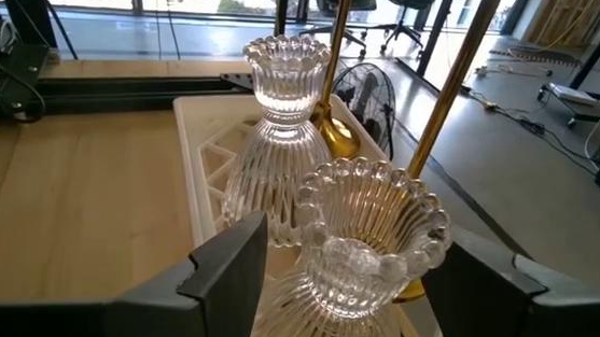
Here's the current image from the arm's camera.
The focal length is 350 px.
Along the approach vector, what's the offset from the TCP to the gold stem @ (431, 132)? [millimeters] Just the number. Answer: 47
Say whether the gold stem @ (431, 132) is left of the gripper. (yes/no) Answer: No
